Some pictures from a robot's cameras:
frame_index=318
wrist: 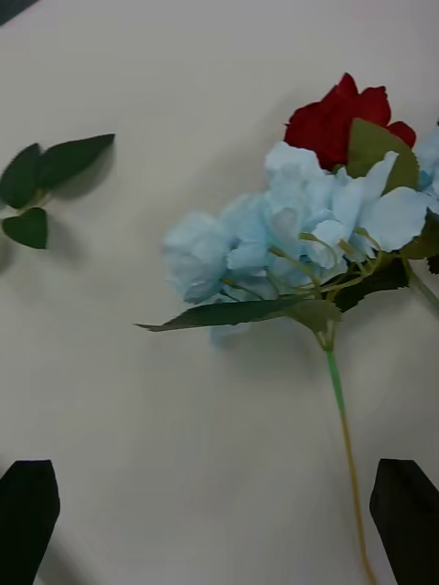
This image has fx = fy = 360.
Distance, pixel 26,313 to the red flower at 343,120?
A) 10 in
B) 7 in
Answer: A) 10 in
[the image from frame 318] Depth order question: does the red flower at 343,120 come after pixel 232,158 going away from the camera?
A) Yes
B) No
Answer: B) No
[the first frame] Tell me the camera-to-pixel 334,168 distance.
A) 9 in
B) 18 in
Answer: A) 9 in
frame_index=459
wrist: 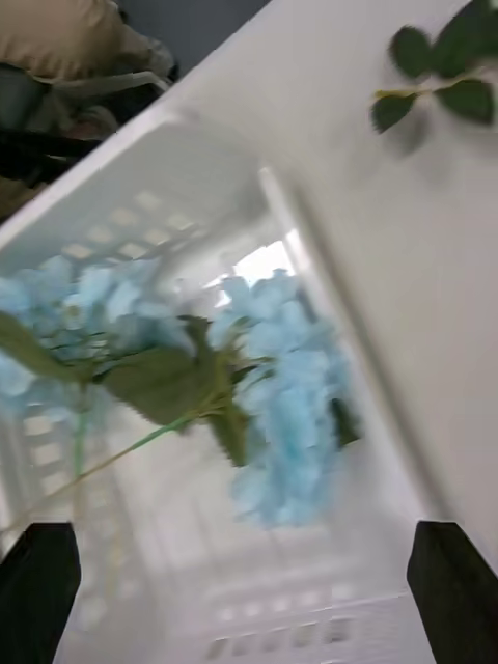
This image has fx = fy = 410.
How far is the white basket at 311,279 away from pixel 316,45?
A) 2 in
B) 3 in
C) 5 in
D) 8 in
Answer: D) 8 in
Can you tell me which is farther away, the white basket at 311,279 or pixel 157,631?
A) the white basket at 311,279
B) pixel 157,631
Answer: B) pixel 157,631
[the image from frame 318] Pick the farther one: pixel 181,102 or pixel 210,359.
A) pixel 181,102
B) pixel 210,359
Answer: A) pixel 181,102
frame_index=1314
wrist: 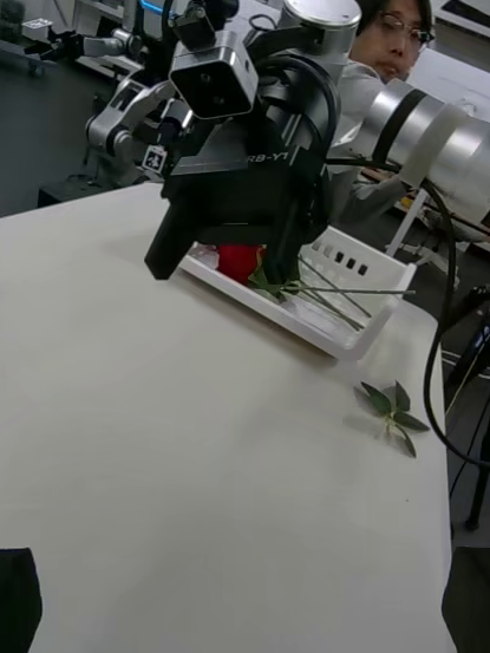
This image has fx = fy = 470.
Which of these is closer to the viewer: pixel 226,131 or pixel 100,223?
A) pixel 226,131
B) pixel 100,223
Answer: A) pixel 226,131
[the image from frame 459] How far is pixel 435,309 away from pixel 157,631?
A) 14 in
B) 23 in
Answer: A) 14 in
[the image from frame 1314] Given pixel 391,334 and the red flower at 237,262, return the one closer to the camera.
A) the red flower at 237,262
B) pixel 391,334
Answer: A) the red flower at 237,262
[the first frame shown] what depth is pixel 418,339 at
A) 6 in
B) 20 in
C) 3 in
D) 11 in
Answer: D) 11 in
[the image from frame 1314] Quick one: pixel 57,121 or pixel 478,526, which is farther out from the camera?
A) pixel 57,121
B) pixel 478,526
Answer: A) pixel 57,121
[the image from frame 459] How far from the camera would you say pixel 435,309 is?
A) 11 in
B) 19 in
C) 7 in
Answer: A) 11 in
